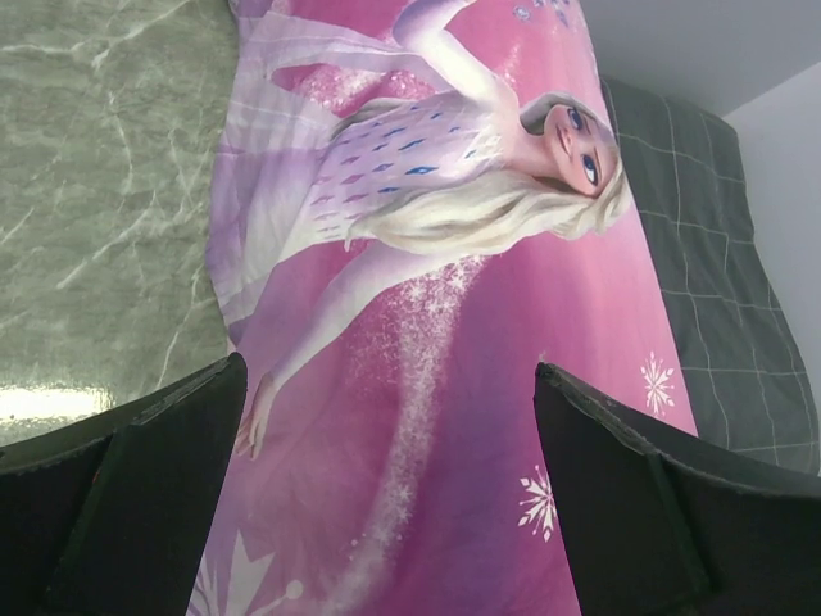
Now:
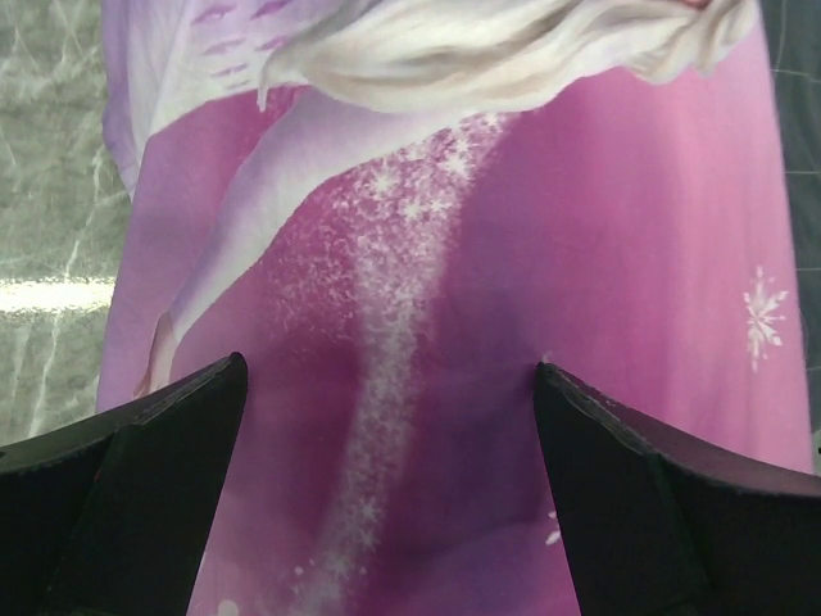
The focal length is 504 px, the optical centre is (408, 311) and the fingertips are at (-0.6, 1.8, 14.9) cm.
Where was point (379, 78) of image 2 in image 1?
[415, 236]
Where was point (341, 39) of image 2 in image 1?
[395, 215]
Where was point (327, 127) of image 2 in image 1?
[386, 261]
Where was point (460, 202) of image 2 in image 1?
[459, 303]
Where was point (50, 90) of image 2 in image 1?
[170, 230]
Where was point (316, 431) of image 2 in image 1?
[371, 439]
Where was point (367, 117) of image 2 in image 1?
[408, 256]
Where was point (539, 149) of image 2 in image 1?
[503, 275]
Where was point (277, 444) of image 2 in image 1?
[346, 449]
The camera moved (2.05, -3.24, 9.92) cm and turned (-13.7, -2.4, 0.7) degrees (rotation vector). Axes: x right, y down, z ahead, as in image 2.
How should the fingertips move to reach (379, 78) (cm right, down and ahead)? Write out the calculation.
Match in image 1: (415, 236)
Lens distortion: small
Corrected for the turn = (415, 236) rotated by (13.7, 2.4, -0.7) degrees = (436, 105)
Disparity in x = 436 - 379 = 57 px
Pixels from centre = 436 - 408 = 28 px
Depth = (focal length · move right - pixels from centre · move ahead) / disparity = (504 · 2.05 - 28 · 9.92) / 57 = (1033.2 - 277.76) / 57 = 755.44 / 57 = 13.3 cm
Right of the camera = (x - centre x) · depth / focal length = (379 - 408) · 13.3 / 504 = -0.8 cm
Down from the camera = (y - centre y) · depth / focal length = (78 - 311) · 13.3 / 504 = -6.1 cm
From the fingertips = (right, down, depth) - fingertips = (-0.8, -6.1, 13.3) - (-0.6, 1.8, 14.9) = (-0.2, -7.9, -1.6) cm
If I closed now, would that point be between the fingertips? no
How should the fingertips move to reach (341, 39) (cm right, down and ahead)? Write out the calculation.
Match in image 1: (395, 215)
Lens distortion: small
Corrected for the turn = (395, 215) rotated by (13.7, 2.4, -0.7) degrees = (414, 82)
Disparity in x = 414 - 341 = 73 px
Pixels from centre = 414 - 408 = 6 px
Depth = (focal length · move right - pixels from centre · move ahead) / disparity = (504 · 2.05 - 6 · 9.92) / 73 = (1033.2 - 59.52) / 73 = 973.68 / 73 = 13.3 cm
Right of the camera = (x - centre x) · depth / focal length = (341 - 408) · 13.3 / 504 = -1.8 cm
Down from the camera = (y - centre y) · depth / focal length = (39 - 311) · 13.3 / 504 = -7.2 cm
From the fingertips = (right, down, depth) - fingertips = (-1.8, -7.2, 13.3) - (-0.6, 1.8, 14.9) = (-1.2, -9.0, -1.6) cm
If I closed now, would that point be between the fingertips? no
